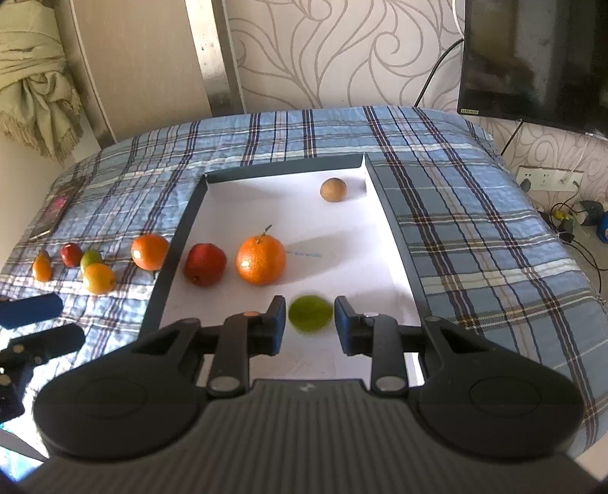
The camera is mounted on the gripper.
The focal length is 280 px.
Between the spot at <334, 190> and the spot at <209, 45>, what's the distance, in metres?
0.399
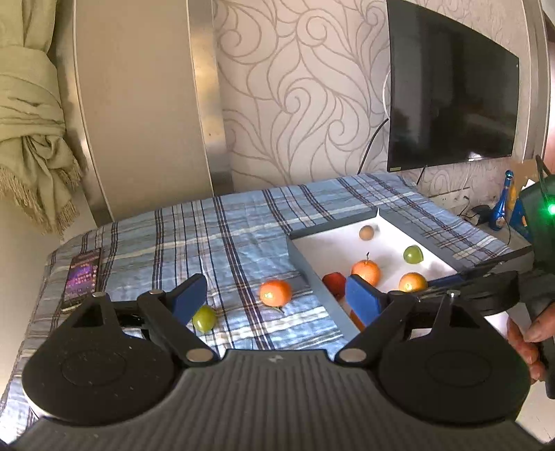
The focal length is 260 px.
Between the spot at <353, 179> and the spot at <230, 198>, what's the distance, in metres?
0.301
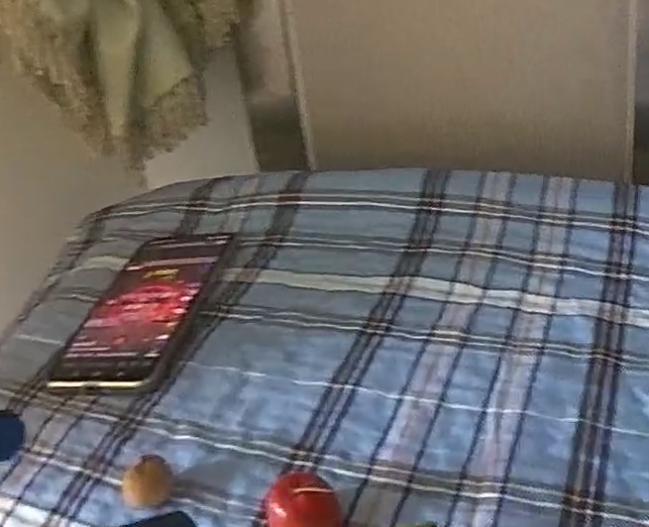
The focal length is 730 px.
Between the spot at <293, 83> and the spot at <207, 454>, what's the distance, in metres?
0.388
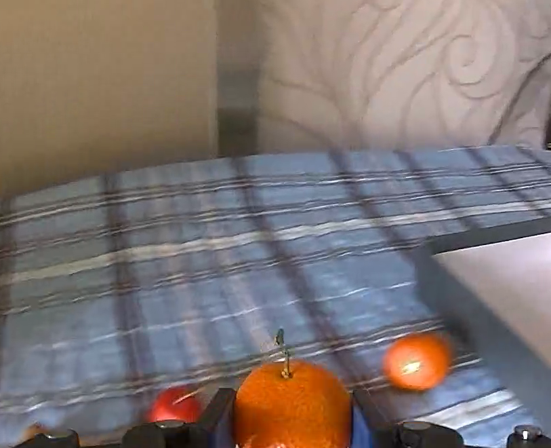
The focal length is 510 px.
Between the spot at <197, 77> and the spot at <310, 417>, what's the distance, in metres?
0.494
